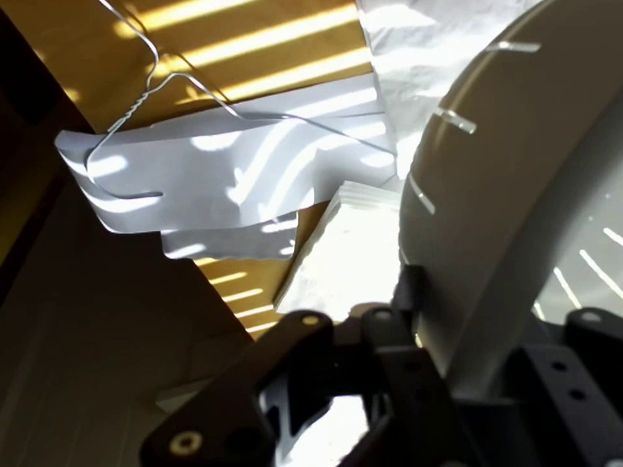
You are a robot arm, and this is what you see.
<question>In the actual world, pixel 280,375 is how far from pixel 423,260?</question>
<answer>5.6 centimetres</answer>
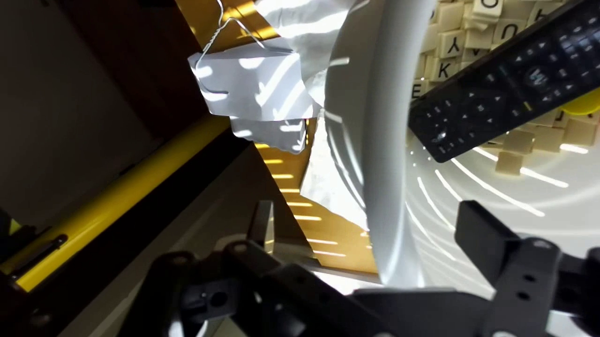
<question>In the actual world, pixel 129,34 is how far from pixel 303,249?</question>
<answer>158.9 centimetres</answer>
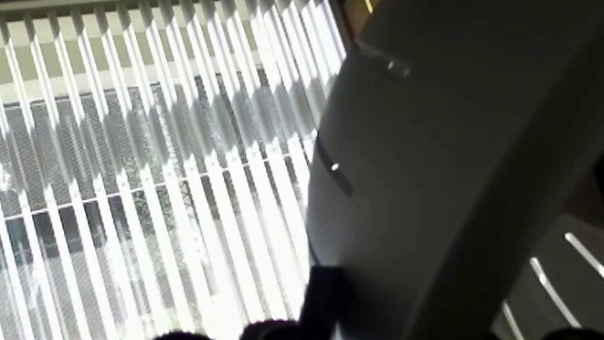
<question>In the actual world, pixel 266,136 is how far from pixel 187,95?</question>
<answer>9.3 centimetres</answer>
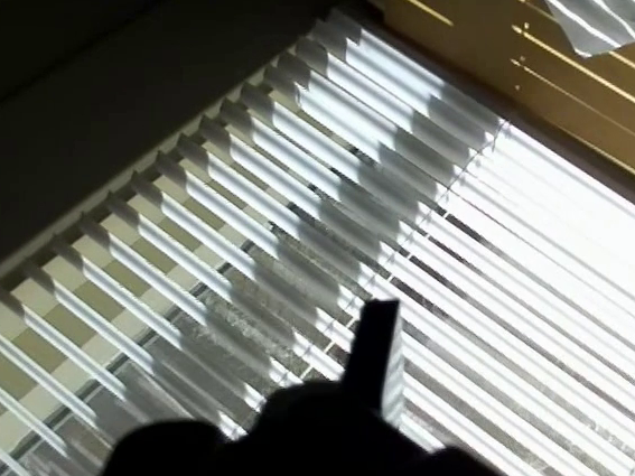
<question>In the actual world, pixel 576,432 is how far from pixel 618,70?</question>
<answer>25.2 centimetres</answer>
